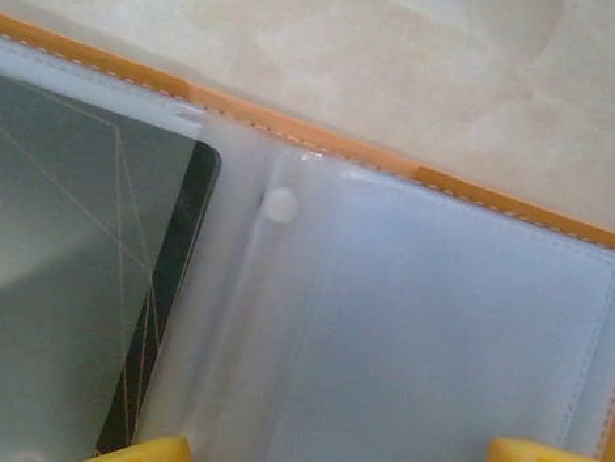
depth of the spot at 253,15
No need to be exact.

The spot at 253,15 lies at roughly 0.10 metres from the camera.

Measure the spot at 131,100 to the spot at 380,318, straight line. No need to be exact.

The spot at 131,100 and the spot at 380,318 are 0.06 metres apart.

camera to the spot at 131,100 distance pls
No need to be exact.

Looking through the camera, the spot at 131,100 is about 0.09 metres away.

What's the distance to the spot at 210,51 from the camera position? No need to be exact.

Measured from the camera, the spot at 210,51 is 0.10 metres away.

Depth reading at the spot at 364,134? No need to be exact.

The z-distance from the camera to the spot at 364,134 is 0.10 metres.

